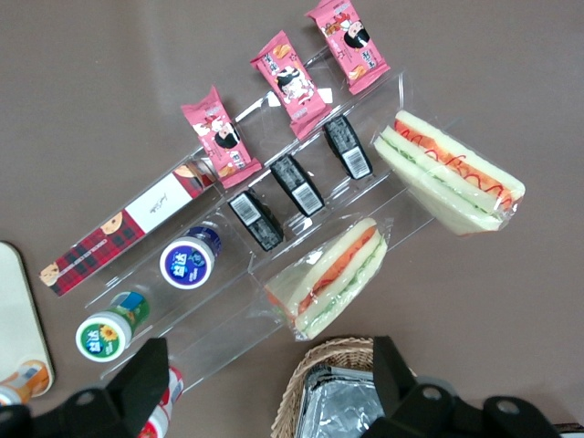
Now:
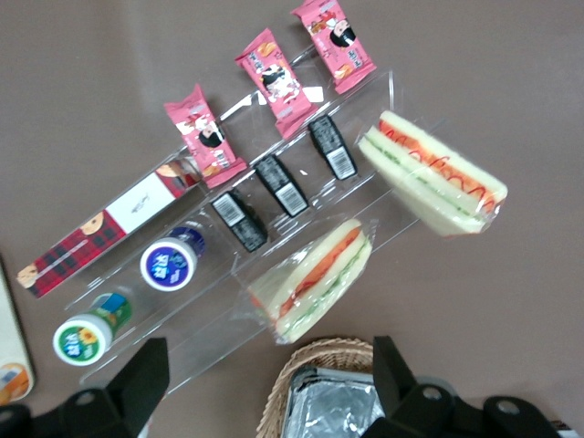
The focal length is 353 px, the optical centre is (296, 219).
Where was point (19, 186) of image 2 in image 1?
[40, 188]
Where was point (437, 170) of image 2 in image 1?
[454, 168]
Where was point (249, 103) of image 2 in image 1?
[261, 105]
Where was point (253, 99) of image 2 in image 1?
[263, 102]
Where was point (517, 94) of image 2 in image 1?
[532, 93]
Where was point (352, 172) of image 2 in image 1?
[367, 171]
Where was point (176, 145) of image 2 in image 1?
[192, 146]
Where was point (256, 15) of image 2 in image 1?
[271, 18]
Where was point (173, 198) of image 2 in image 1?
[191, 198]
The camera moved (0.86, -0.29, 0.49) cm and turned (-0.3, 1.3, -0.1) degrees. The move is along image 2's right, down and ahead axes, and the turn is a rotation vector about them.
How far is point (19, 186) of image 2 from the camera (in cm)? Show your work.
Same point in image 1: (40, 188)
Lens distortion: small
Without the rotation = (40, 188) rotated by (0.3, -1.3, 0.1) degrees = (28, 185)
Shift in x = 28 - 19 = 9 px, too small to triangulate
Estimated depth: about 51.5 cm
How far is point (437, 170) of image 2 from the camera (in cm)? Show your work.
Same point in image 1: (454, 168)
Lens distortion: small
Without the rotation = (454, 168) rotated by (0.3, -1.3, 0.1) degrees = (445, 167)
Shift in x = 445 - 437 = 8 px, too small to triangulate
Estimated depth: about 31.4 cm
